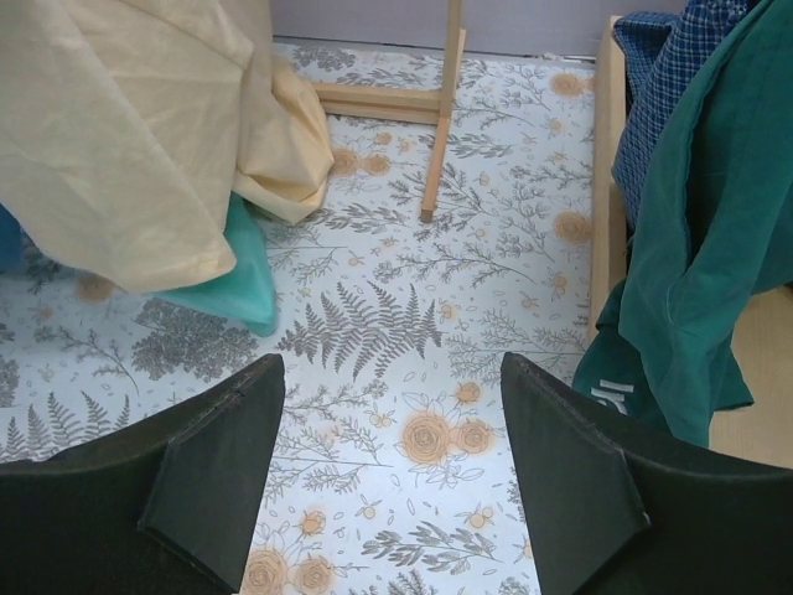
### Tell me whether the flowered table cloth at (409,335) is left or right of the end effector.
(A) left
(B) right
(B)

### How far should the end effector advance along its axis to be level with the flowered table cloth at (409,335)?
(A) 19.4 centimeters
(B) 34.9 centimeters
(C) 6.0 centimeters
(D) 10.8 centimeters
(A)

